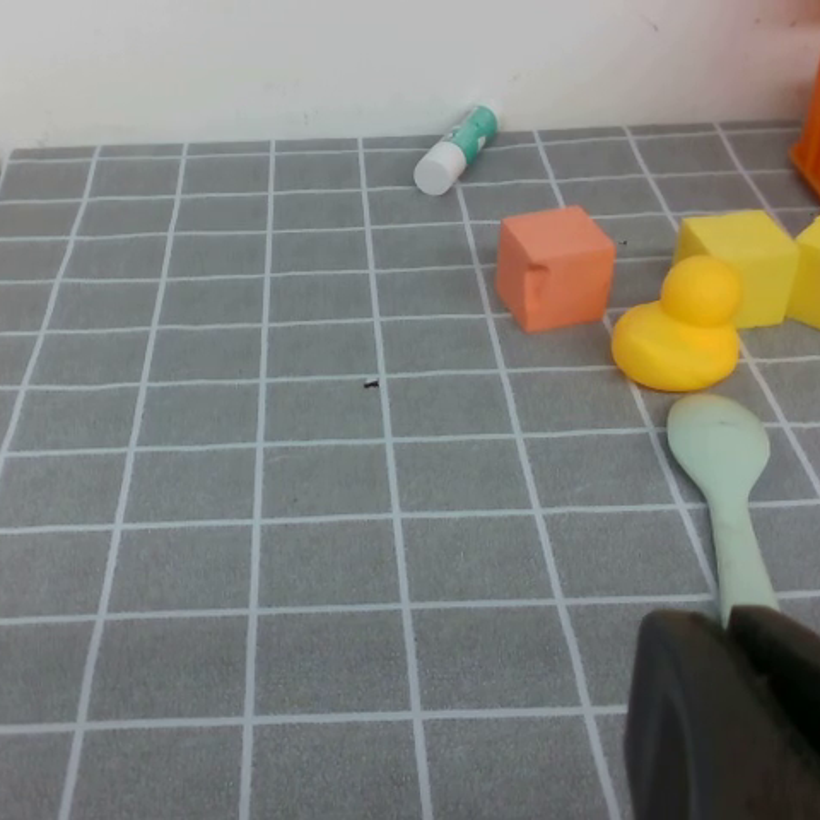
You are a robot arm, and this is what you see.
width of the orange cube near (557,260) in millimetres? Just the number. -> 53
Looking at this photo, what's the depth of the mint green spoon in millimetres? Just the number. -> 385
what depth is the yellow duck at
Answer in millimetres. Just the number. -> 411
